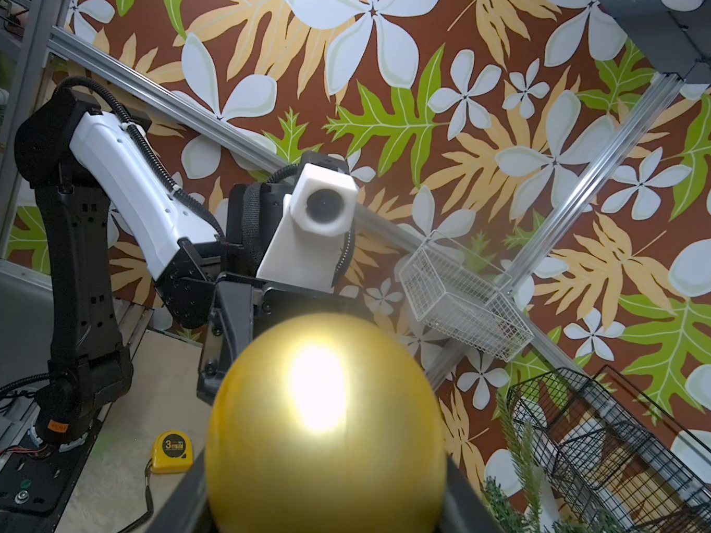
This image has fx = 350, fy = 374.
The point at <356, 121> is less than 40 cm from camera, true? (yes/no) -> No.
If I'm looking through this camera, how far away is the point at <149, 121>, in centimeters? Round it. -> 38 cm.
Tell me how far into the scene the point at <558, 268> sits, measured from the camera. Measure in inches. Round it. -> 33 in.
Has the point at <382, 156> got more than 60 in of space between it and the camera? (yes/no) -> No.
